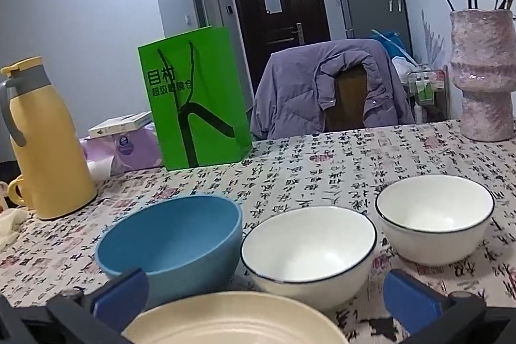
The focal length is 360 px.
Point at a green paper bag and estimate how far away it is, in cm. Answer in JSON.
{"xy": [192, 80], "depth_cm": 68.5}
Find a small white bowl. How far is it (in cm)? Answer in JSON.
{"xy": [313, 255], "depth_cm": 35.0}
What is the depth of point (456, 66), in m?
0.580
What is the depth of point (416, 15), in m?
2.439
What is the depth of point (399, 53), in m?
2.325
